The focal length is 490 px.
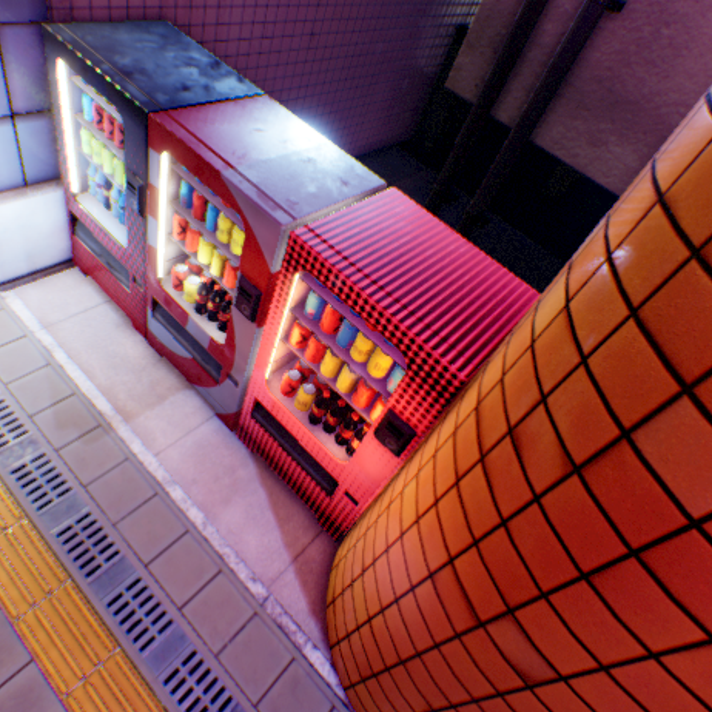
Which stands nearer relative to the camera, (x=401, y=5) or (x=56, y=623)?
(x=56, y=623)

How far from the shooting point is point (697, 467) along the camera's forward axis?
1.10 metres

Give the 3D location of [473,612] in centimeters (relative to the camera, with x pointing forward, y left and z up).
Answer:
(187, -42, -92)

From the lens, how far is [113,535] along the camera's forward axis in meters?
3.26

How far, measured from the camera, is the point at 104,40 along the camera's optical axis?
3.01 meters

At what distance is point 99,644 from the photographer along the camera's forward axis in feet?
9.54

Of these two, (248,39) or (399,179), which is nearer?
(248,39)

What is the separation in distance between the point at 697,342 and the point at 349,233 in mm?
1760

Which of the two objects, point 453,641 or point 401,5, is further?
point 401,5

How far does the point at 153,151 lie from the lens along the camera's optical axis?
2785 millimetres

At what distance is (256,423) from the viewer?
3.59 m

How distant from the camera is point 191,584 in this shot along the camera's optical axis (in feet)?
10.6

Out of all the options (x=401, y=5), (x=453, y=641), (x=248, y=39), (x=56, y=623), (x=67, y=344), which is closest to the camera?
(x=453, y=641)

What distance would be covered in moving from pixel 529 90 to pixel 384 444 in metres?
4.71

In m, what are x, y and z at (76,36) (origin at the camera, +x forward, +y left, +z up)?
(2.94, 1.78, 2.03)

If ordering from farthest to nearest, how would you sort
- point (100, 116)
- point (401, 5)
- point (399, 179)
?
point (399, 179) > point (401, 5) > point (100, 116)

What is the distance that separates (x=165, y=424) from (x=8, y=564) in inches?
49.2

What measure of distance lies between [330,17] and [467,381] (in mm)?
4567

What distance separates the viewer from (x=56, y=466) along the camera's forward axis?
11.1 feet

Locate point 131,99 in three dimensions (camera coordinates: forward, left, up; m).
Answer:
(2.69, 1.29, 1.48)

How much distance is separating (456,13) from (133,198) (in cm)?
594

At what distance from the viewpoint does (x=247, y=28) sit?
4.26 m

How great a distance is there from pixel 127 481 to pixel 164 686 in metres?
1.25
